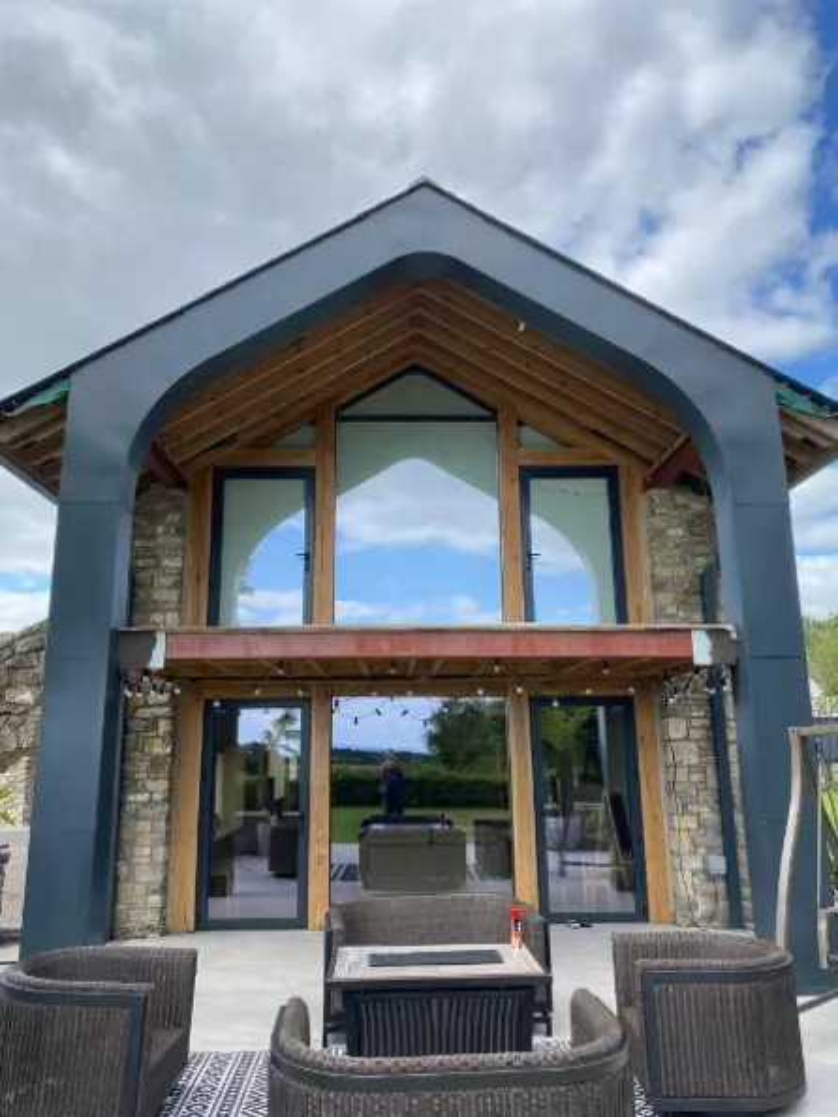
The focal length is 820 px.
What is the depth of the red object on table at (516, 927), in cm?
515.2
